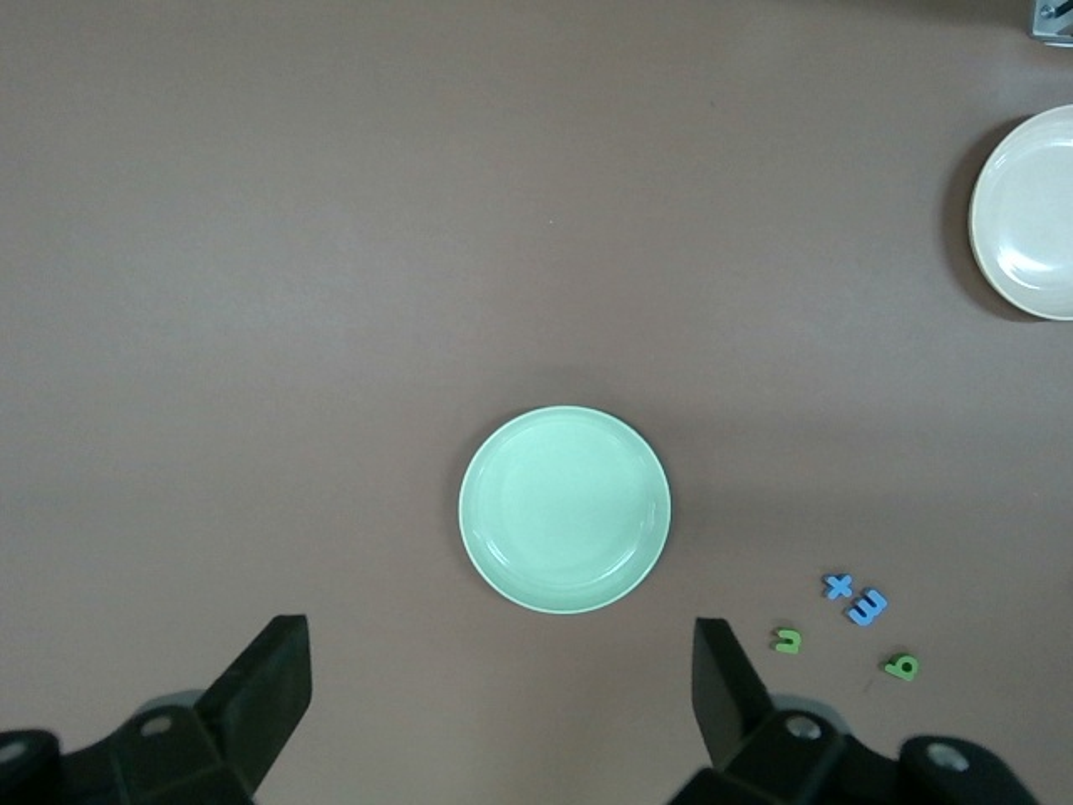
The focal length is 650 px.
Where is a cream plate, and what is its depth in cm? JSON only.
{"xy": [1025, 217], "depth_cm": 61.6}
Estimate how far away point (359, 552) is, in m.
0.635
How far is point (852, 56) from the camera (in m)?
0.614
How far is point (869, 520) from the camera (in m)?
0.653
